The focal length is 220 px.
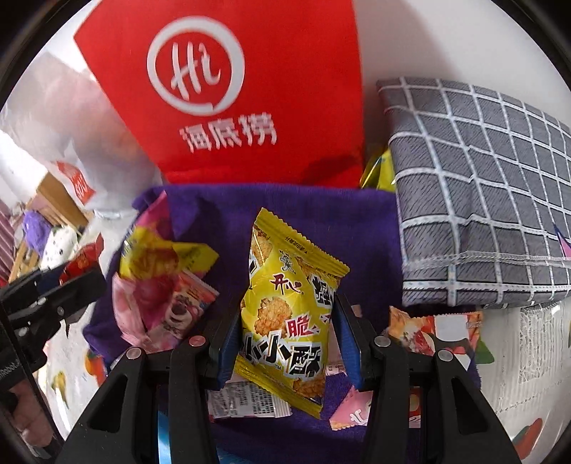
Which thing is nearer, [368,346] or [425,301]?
[368,346]

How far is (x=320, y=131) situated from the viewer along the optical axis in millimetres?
145

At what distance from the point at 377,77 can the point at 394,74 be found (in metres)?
0.022

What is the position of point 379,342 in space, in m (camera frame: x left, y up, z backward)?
(-0.034, -0.038, -0.073)

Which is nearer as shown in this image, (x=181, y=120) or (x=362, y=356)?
(x=362, y=356)

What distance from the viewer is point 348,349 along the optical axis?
0.266ft

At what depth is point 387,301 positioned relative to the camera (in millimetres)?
149

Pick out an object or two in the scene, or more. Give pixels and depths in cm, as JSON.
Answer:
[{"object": "folded grey checked cloth", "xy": [475, 200], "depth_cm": 11.7}, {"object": "yellow crisp-snack packet", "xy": [289, 314], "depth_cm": 8.8}]

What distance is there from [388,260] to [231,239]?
0.143 meters

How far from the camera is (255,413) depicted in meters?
0.107

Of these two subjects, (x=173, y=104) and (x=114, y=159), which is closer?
(x=173, y=104)

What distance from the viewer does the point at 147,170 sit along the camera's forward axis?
23.5 cm

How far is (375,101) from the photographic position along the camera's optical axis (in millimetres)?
199

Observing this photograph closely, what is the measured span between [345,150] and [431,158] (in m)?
0.070

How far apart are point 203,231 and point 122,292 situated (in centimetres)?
10.7

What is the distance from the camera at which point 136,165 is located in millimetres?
220

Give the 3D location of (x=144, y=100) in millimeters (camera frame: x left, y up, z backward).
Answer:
(127, 125, -130)

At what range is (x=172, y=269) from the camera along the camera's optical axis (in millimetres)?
172
